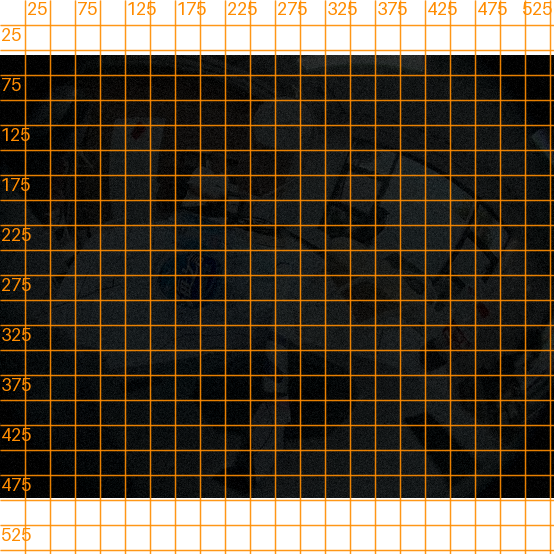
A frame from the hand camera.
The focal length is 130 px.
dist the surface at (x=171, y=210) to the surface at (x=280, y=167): 2.26 m.
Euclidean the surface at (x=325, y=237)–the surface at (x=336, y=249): 2.74 m.
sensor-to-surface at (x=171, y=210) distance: 1.54 m.
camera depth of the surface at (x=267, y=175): 2.29 m.
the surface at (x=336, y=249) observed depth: 0.18 m.
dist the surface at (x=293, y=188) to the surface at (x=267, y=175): 0.66 m.
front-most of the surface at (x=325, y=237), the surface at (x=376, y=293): The surface at (x=376, y=293).
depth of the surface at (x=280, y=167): 2.32 m.
